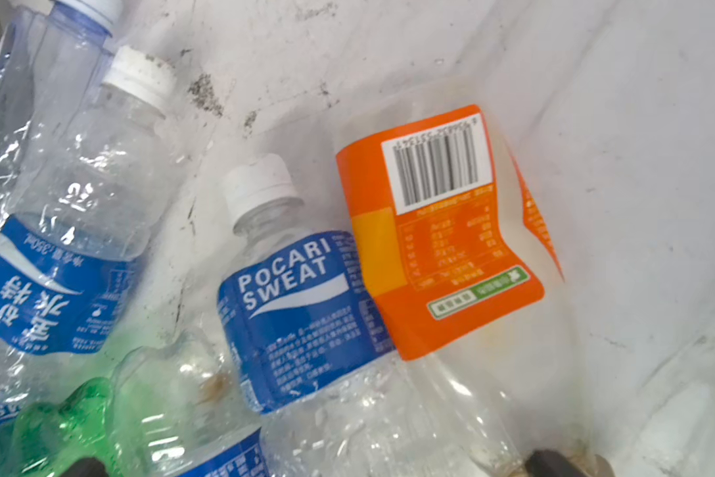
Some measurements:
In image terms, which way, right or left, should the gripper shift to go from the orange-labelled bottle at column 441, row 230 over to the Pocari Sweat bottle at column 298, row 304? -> left
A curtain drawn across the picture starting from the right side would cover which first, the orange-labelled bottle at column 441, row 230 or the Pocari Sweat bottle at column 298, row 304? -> the orange-labelled bottle
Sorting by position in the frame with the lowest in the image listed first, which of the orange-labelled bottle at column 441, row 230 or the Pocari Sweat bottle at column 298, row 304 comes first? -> the Pocari Sweat bottle
